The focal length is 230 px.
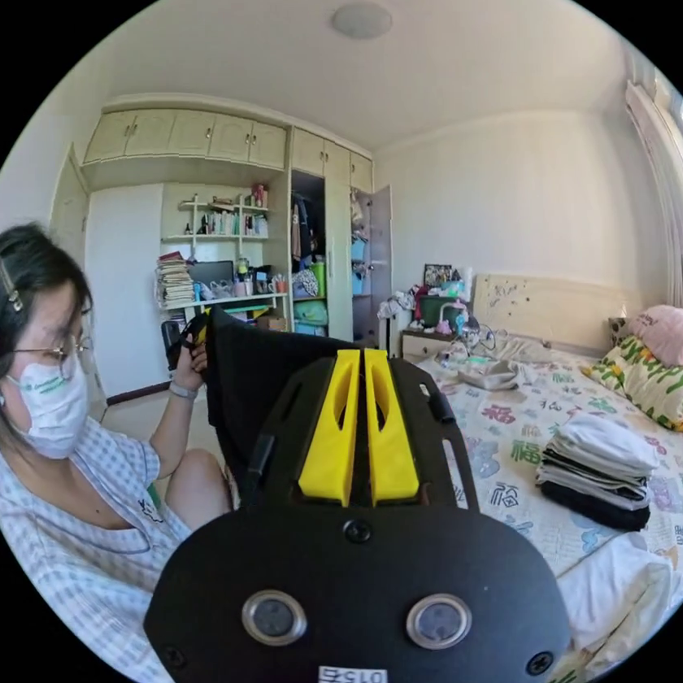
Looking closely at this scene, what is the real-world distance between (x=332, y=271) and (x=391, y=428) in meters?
2.670

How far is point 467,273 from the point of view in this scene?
2.052 metres

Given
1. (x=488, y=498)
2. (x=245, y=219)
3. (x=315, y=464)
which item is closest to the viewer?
(x=315, y=464)

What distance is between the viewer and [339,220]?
8.353ft

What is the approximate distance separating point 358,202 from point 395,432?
11.063 feet

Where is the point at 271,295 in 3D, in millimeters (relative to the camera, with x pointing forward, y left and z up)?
(2222, 709, 464)

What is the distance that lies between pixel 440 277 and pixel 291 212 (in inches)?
69.31

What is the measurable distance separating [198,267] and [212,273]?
0.523 feet

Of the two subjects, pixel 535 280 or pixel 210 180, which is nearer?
pixel 535 280

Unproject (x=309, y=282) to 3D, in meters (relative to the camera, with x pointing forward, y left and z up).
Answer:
(2.480, 0.360, 0.654)

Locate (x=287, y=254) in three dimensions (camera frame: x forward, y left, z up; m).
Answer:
(2.236, 0.564, 0.898)

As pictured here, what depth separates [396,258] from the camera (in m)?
2.756

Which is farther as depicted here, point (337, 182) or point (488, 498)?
point (337, 182)

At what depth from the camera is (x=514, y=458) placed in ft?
1.467

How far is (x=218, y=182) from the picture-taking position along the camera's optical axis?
2.043m

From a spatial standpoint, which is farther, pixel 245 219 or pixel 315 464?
pixel 245 219

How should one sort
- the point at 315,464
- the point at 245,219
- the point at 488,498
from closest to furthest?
the point at 315,464
the point at 488,498
the point at 245,219

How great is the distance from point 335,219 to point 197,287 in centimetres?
168.7

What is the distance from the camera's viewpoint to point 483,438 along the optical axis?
0.565 metres

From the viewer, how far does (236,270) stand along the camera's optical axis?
2342 millimetres

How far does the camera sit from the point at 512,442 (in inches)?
20.20

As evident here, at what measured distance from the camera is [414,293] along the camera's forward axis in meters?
2.260

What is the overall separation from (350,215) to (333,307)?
1213mm
